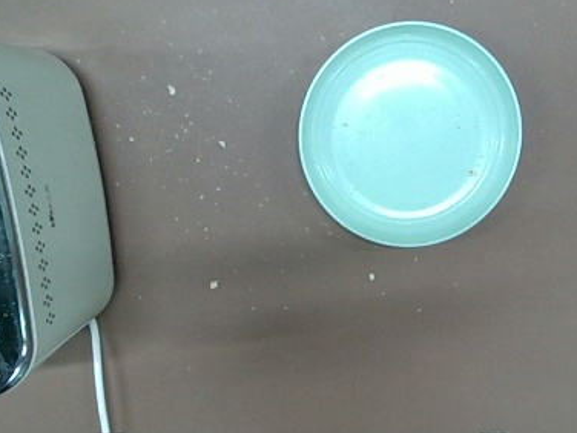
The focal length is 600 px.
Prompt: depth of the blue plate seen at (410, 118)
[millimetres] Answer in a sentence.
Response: In camera coordinates, the blue plate seen at (410, 118) has a depth of 541 mm.

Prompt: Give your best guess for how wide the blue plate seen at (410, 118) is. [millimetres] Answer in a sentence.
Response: Measured across, the blue plate seen at (410, 118) comes to 197 mm.

